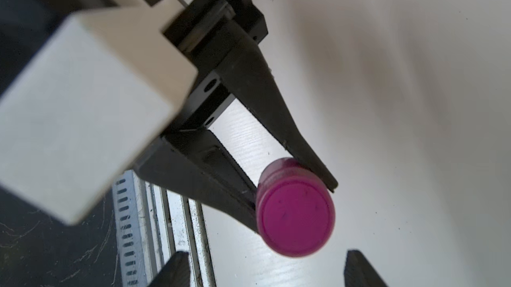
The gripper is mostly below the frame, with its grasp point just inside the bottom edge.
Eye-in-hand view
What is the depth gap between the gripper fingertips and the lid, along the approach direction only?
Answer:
22 mm
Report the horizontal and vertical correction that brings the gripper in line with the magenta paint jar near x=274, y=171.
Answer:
5 mm right; 9 mm up
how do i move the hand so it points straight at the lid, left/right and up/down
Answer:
14 mm right; 0 mm up
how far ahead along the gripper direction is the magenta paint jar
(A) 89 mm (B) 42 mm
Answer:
(B) 42 mm
